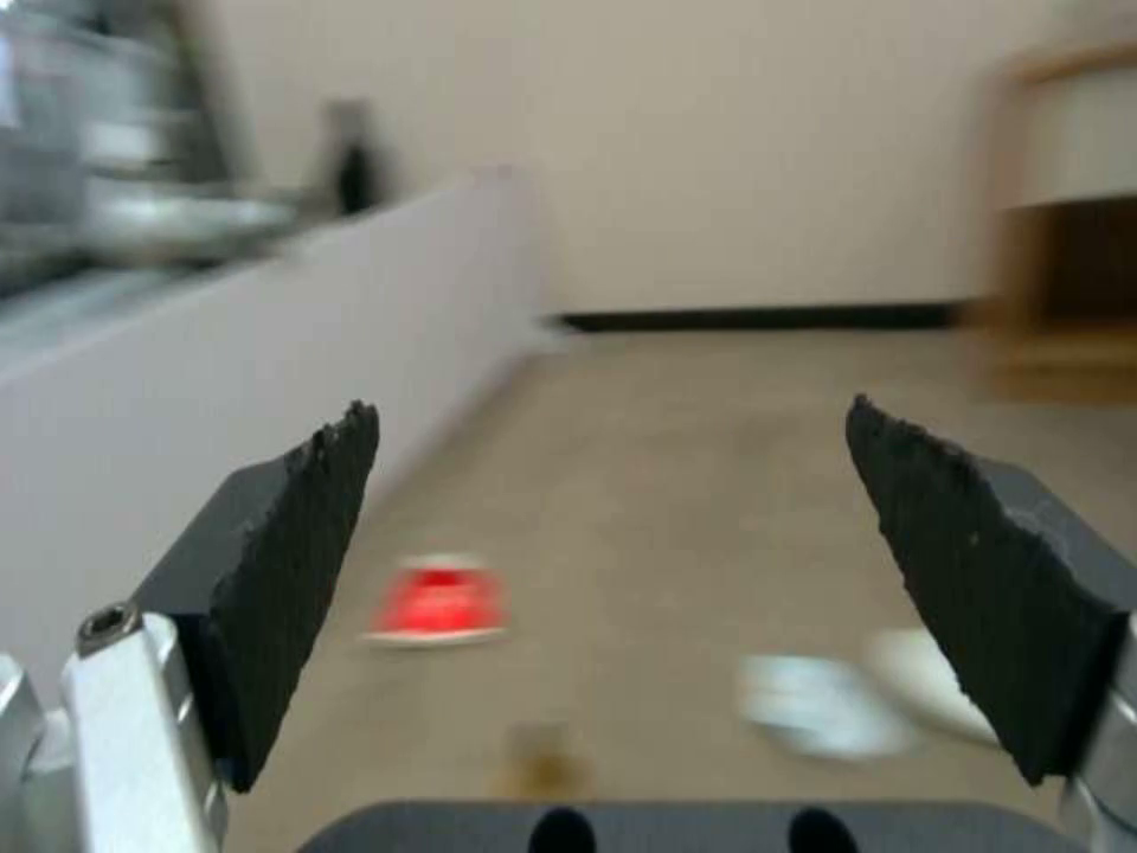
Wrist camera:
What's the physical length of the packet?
Around 18.5 centimeters.
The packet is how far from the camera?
Around 87.9 centimeters.
